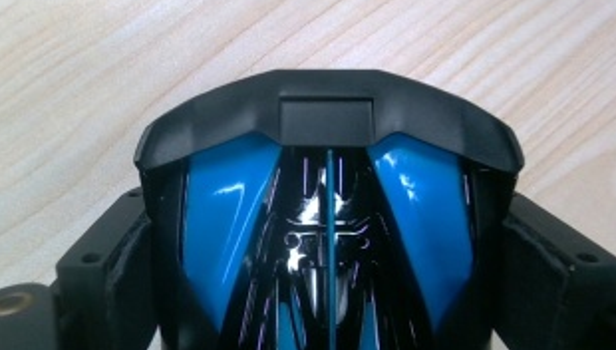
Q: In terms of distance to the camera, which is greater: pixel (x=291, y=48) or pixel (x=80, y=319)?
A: pixel (x=291, y=48)
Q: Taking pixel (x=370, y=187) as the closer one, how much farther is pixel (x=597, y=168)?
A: roughly 7.0 cm
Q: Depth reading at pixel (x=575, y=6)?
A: roughly 16.3 cm
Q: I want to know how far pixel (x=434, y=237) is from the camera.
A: roughly 7.4 cm
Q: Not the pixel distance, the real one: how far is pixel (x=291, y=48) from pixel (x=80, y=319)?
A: roughly 11.1 cm
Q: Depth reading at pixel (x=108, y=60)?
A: roughly 13.9 cm
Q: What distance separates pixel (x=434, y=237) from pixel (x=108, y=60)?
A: roughly 12.0 cm
